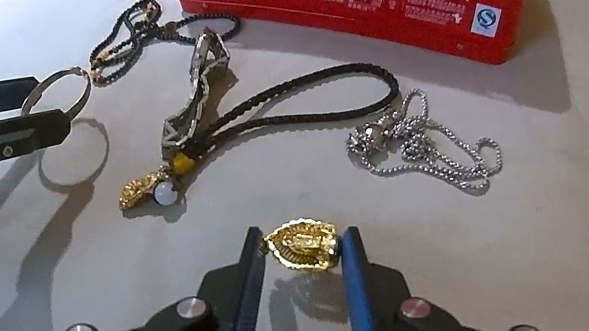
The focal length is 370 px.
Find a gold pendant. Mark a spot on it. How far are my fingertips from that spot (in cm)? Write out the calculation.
Where the fingertips would meet: at (306, 251), depth ≈ 12.9 cm
Gold pendant: at (302, 242), depth ≈ 12.3 cm
Forward = object depth - fingertip depth = 12.3 - 12.9 = -0.6 cm
Right of the fingertips ≈ -0.1 cm
Down from the fingertips ≈ -0.5 cm
Straight-line distance = sqrt(forward^2 + right^2 + down^2) = sqrt((-0.6)^2 + (-0.1)^2 + (-0.5)^2) = 0.8 cm
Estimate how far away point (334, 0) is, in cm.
21.6
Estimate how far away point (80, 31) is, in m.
0.27
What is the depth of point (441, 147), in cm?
16.9
